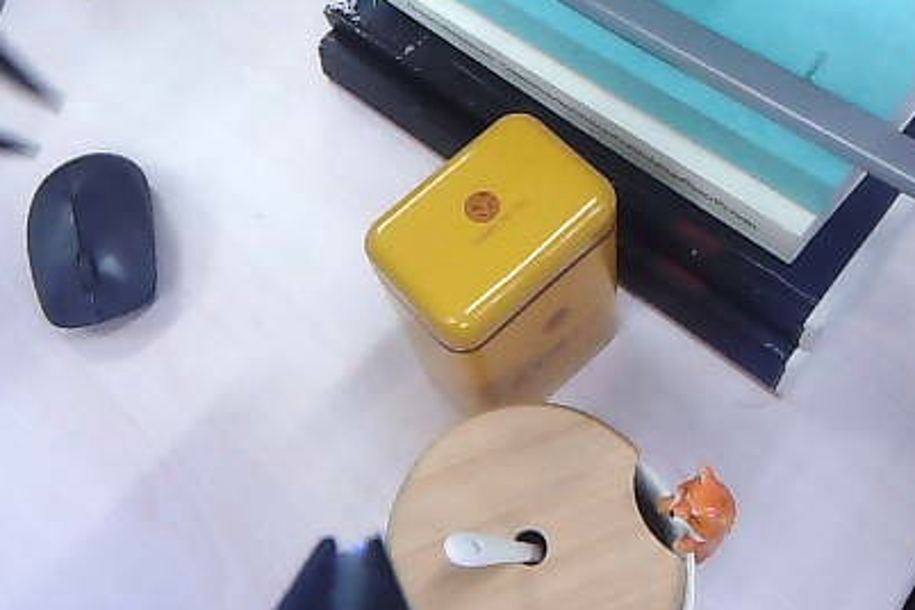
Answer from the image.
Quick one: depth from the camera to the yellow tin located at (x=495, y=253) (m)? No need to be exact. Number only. 0.37
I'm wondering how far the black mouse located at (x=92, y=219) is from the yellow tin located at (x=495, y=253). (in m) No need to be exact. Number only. 0.25
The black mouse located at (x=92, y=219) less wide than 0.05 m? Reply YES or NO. NO.
